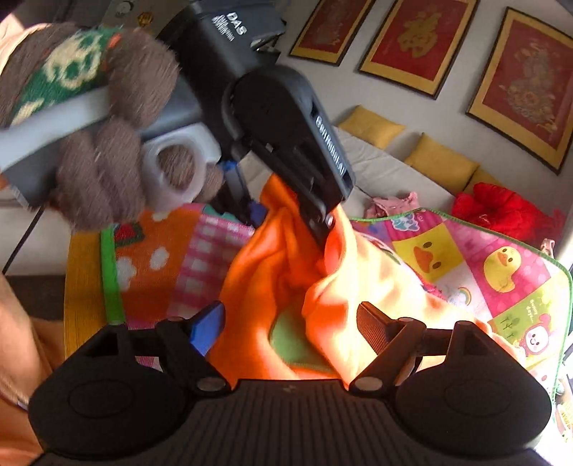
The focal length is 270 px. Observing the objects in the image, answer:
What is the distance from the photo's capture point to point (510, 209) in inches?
33.86

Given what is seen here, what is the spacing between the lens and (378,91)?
1637mm

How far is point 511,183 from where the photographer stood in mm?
1074

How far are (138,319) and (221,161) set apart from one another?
0.118m

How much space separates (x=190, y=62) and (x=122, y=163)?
68 mm

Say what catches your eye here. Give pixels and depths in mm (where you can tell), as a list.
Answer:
- mat [483,258]: 592 mm
- brown knitted glove [89,161]: 75 mm
- garment [376,286]

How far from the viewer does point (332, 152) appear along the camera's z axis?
0.136 m

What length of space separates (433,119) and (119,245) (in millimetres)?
1772

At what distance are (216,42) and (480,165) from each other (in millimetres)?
1600

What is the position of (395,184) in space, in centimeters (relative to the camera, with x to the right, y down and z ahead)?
(57.0, -31.4, 134.8)

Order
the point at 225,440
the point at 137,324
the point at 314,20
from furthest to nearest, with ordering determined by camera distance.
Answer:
the point at 314,20 > the point at 137,324 > the point at 225,440

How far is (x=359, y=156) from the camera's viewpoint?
1.527 meters

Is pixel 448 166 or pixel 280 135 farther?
pixel 448 166

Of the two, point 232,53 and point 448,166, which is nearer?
point 232,53

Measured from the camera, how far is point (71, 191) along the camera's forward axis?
73mm

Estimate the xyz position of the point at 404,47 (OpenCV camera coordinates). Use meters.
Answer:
(0.838, -1.431, 1.439)

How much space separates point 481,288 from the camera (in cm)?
56.3

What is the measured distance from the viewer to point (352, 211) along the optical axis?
0.988 metres
